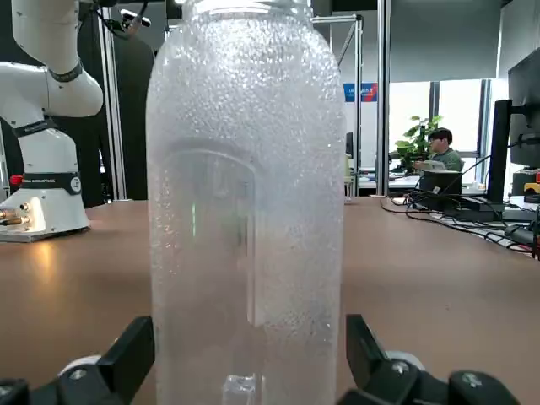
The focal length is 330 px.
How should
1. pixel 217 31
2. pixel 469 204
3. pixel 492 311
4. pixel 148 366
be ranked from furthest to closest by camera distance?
pixel 469 204
pixel 492 311
pixel 148 366
pixel 217 31

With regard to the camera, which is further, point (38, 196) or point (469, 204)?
point (469, 204)

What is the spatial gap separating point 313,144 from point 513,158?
3.954ft

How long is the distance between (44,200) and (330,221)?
0.800 meters

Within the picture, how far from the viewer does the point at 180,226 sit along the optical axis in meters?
0.118

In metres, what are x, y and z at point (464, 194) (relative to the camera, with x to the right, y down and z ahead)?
(0.600, -0.030, 1.008)

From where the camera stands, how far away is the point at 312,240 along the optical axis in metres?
0.122

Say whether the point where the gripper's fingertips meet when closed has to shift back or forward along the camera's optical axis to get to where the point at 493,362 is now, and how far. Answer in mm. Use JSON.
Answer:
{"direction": "forward", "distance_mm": 116}

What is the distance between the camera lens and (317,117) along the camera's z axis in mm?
116

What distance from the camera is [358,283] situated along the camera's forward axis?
17.50 inches

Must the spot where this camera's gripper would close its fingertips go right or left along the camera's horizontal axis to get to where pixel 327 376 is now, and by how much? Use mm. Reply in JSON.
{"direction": "right", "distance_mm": 32}

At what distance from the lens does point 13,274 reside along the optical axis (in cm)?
50.4

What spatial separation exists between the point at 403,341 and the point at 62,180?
0.770 m

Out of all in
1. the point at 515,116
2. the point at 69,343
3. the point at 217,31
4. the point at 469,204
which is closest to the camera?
the point at 217,31

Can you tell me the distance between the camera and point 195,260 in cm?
11.8

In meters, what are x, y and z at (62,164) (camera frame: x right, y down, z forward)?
(-0.480, -0.092, 0.745)

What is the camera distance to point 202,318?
0.399ft

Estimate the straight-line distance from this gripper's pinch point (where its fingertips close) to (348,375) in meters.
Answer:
0.147

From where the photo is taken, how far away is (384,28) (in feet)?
4.142

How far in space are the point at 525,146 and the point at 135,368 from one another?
1.164 metres

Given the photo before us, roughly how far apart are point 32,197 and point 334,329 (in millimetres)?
809

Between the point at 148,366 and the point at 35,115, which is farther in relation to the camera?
the point at 35,115

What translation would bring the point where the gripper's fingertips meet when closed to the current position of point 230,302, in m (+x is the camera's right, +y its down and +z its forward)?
(-0.006, -0.018, -0.036)

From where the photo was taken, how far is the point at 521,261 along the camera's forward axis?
1.712 feet

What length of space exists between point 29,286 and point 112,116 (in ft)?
3.558

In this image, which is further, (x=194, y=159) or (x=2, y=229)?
(x=2, y=229)

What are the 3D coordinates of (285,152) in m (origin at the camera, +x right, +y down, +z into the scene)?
(0.005, -0.018, 0.114)
